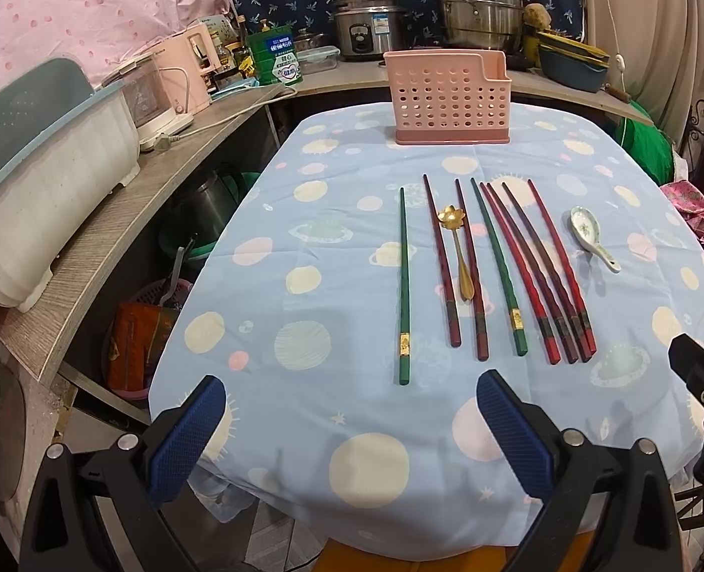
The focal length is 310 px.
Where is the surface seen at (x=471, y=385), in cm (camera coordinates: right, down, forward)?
(8.5, 7.1, 19.9)

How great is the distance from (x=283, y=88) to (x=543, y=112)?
0.63 m

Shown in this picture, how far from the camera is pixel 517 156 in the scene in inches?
14.62

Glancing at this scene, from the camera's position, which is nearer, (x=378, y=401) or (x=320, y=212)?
(x=378, y=401)

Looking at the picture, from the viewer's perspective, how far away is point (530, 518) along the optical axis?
128 mm

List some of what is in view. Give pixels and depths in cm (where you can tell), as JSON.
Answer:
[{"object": "gold spoon", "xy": [458, 250], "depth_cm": 28.3}, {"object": "pink perforated utensil holder", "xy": [448, 98], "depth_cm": 36.8}, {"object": "white ceramic spoon", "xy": [590, 235], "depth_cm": 25.9}, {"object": "blue tablecloth", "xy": [318, 270], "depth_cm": 29.6}, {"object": "white tub", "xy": [43, 210]}, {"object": "wooden counter", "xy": [113, 230], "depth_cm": 31.2}]

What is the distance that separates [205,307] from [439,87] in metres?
0.42

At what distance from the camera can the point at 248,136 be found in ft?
2.43

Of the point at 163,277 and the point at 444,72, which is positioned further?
the point at 163,277

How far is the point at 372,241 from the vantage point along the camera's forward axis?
30.9 centimetres

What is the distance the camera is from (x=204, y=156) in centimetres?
42.9

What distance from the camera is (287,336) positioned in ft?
0.83

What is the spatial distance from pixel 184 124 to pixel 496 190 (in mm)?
632

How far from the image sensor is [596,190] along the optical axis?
305 millimetres

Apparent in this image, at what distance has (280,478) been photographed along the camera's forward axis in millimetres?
179

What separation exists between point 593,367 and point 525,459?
0.18 metres

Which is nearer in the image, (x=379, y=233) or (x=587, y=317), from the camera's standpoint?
(x=587, y=317)

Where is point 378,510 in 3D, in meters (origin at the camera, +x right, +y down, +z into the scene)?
(0.017, 0.144, 0.158)
